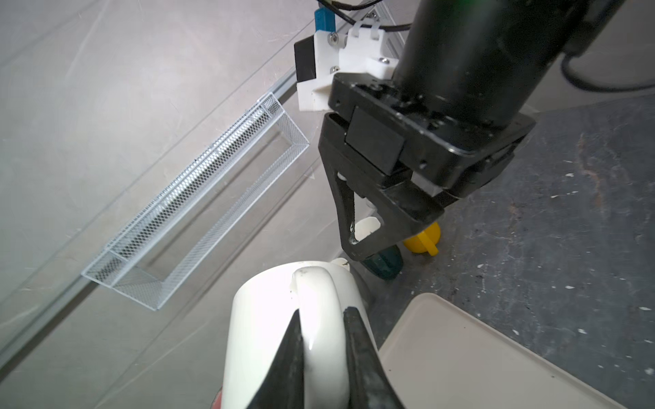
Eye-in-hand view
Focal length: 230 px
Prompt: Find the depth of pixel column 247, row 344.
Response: Around 4.3 inches.

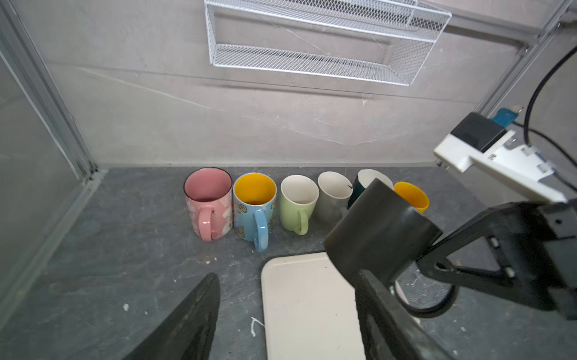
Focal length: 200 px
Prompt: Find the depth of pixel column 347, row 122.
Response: Around 24.7 inches.

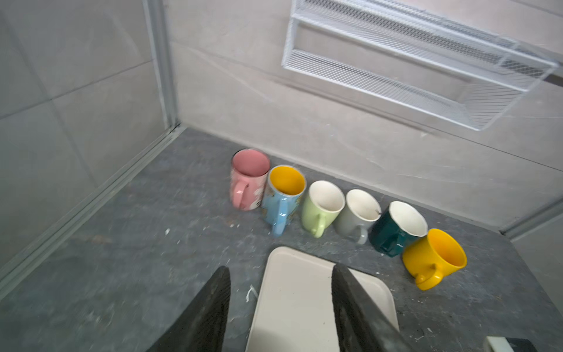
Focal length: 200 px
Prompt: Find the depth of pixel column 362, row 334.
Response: Around 2.6 inches.

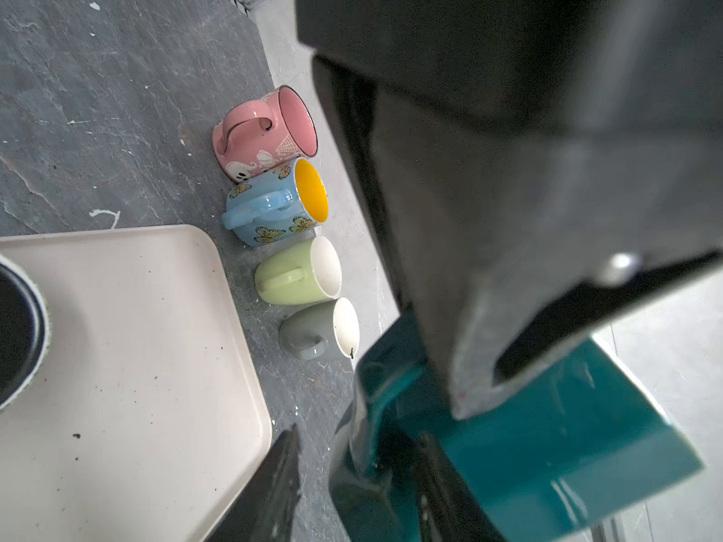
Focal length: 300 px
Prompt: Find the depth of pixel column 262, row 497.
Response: Around 2.6 inches.

